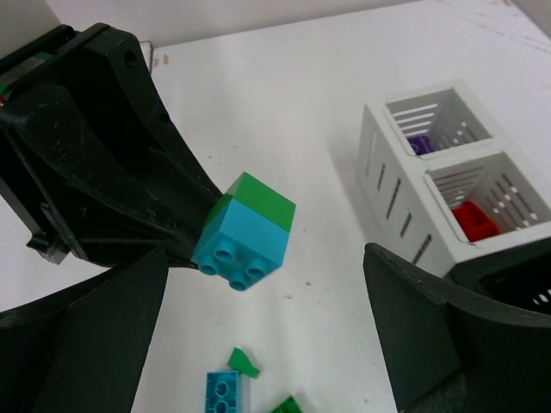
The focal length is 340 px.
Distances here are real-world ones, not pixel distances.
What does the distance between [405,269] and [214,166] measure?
419 mm

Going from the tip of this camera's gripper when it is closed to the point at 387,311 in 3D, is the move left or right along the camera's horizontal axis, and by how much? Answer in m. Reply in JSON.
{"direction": "right", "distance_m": 0.043}

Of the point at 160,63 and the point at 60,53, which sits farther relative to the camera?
the point at 160,63

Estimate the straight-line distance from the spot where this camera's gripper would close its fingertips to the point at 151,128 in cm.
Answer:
8.1

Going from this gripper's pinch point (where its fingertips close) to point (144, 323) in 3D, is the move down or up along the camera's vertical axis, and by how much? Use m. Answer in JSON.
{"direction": "down", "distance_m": 0.023}

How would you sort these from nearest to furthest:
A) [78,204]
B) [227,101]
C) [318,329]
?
[78,204]
[318,329]
[227,101]

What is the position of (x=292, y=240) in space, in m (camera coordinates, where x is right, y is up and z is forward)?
(0.019, -0.039, 0.424)

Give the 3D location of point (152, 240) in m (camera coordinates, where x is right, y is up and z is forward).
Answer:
(-0.063, -0.016, 0.172)

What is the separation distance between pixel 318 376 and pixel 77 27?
723 millimetres

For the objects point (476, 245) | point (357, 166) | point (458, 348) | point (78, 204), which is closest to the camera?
point (458, 348)

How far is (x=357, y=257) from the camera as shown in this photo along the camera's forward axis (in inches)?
15.90

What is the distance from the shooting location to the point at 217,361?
0.36 metres

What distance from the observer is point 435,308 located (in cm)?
8.1

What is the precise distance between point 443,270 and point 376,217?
145 millimetres

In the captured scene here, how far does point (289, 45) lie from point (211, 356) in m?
0.55

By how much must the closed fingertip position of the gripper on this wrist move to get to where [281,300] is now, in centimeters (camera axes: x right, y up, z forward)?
(1.0, -8.5, 23.7)

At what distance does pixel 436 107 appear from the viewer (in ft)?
1.21

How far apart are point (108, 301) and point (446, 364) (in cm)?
9.0

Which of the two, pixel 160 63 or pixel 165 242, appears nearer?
pixel 165 242

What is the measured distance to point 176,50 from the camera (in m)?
0.66

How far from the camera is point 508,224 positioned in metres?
0.32

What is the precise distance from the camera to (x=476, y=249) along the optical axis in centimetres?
26.0

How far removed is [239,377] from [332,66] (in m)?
0.50

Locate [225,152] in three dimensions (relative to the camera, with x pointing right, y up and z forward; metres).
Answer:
(-0.077, 0.084, 0.510)

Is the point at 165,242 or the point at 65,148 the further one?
the point at 165,242

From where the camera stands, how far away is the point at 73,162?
127 mm

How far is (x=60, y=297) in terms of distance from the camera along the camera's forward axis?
0.298ft
